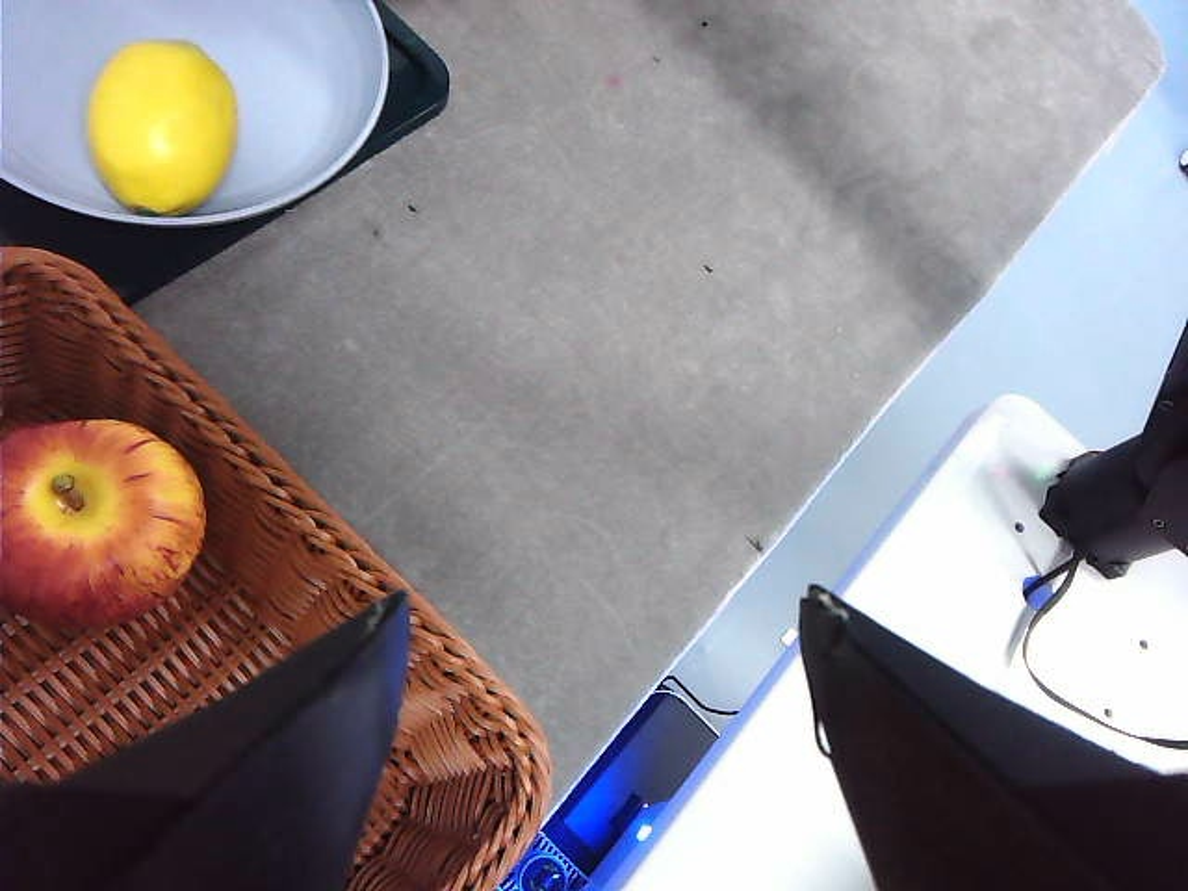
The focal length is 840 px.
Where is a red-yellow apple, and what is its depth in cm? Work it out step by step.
Location: (91, 520)
Edge pixels: (103, 420), (103, 624)
Apparent size = 624 - 420 = 204 px
Actual size ~ 6.9 cm
Distance = focal length * actual size / apparent size = 840 * 6.9 / 204 = 28.4 cm
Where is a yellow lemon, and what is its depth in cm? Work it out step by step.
Location: (162, 123)
Edge pixels: (162, 41), (162, 214)
Apparent size = 214 - 41 = 173 px
Actual size ~ 7.4 cm
Distance = focal length * actual size / apparent size = 840 * 7.4 / 173 = 35.9 cm
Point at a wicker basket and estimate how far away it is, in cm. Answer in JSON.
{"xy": [281, 613], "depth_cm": 33.7}
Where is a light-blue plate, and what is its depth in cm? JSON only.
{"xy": [316, 77], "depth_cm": 44.8}
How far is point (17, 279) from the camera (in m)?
0.32
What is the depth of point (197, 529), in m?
0.30
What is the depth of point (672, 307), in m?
0.47
